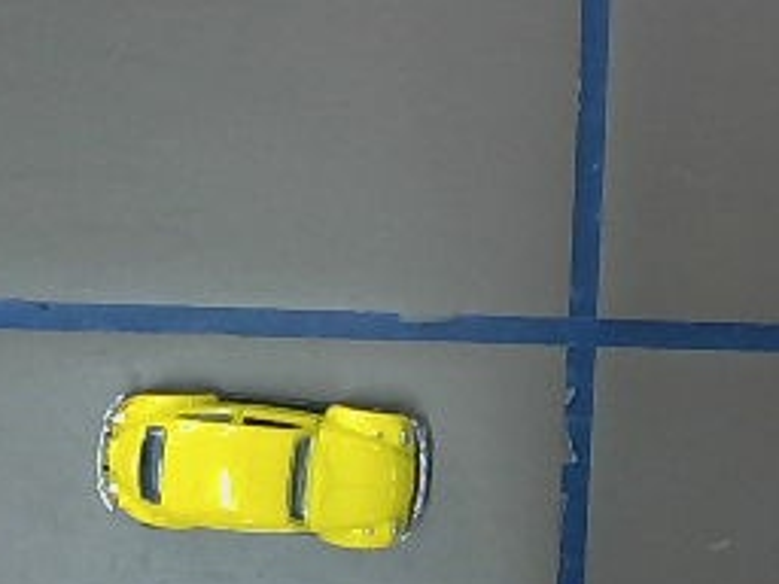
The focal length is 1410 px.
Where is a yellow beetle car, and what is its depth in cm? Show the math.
Pixel: (187, 460)
Edge pixels: (98, 449), (428, 485)
Size in pixels = √((428 − 98)² + (485 − 449)²) = 332 px
Physical size ≈ 11.4 cm
Depth = focal length × physical size / size in pixels = 1410 × 11.4 / 332 = 48.4 cm
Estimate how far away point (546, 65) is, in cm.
48.8
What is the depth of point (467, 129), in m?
0.490
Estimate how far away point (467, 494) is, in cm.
50.1
